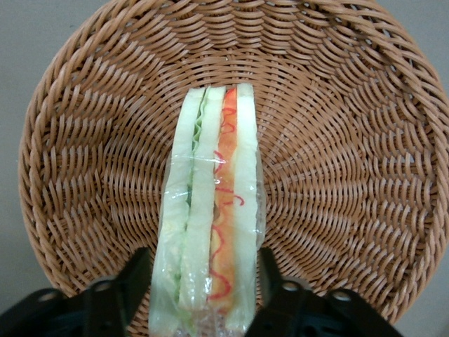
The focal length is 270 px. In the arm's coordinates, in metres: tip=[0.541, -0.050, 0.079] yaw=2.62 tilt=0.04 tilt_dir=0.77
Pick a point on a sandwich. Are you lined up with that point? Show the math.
Sandwich: pixel (209, 211)
Where the gripper would land: (206, 259)
Gap right in the picture ≈ 0.005 m
Gap up in the picture ≈ 0.037 m
Picture right, in the arm's axes = (cos(yaw), sin(yaw)) = (cos(2.62), sin(2.62)) = (-0.867, 0.498)
Picture up, in the arm's axes = (-sin(yaw), cos(yaw)) = (-0.498, -0.867)
Move = gap right × picture right + gap up × picture up = 0.005 × (-0.867, 0.498) + 0.037 × (-0.498, -0.867) = (-0.023, -0.030) m
Target = tip + move = (0.541, -0.050) + (-0.023, -0.030) = (0.518, -0.080) m
Length of the move = √((-0.023)² + (-0.030)²) = 0.038 m
Lined up (within 0.02 m)? 0.038 ≥ 0.02, so no
